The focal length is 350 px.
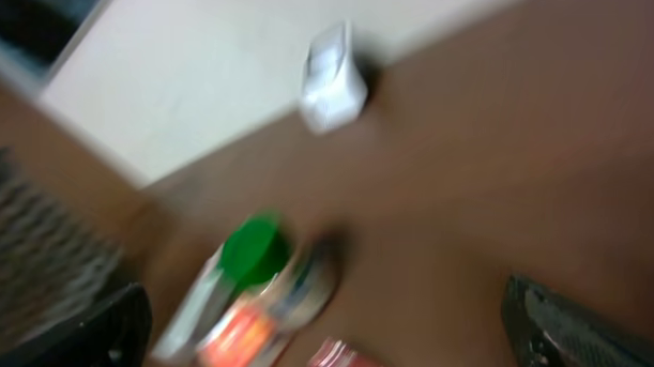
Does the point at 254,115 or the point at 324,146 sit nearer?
the point at 324,146

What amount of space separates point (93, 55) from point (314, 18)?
503 mm

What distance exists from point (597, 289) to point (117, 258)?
63.7 cm

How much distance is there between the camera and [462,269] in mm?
240

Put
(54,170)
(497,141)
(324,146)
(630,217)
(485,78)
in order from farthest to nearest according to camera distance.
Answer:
1. (54,170)
2. (324,146)
3. (485,78)
4. (497,141)
5. (630,217)

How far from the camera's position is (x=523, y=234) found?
8.96 inches

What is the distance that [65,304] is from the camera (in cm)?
49.8

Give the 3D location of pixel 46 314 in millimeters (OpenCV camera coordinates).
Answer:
(-394, 184, 477)

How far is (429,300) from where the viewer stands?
0.790 ft

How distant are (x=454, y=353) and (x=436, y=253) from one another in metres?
0.073

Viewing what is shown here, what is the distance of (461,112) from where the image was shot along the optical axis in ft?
1.154

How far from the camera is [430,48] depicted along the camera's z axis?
1.598ft

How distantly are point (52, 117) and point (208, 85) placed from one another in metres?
0.562

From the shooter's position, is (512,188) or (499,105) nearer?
(512,188)

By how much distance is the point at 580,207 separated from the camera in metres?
0.218

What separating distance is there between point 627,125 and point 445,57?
0.249 metres

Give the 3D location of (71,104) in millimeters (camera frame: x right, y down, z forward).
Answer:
(-638, -198, 845)

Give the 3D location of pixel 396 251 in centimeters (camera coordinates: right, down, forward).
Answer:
(5.7, 5.6, 28.7)

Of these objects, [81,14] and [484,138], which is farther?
[81,14]

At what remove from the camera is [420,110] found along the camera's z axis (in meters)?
0.402

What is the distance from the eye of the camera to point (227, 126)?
30.24 inches

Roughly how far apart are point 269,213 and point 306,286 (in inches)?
7.84

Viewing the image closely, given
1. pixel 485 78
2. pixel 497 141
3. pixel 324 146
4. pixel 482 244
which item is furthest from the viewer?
pixel 324 146
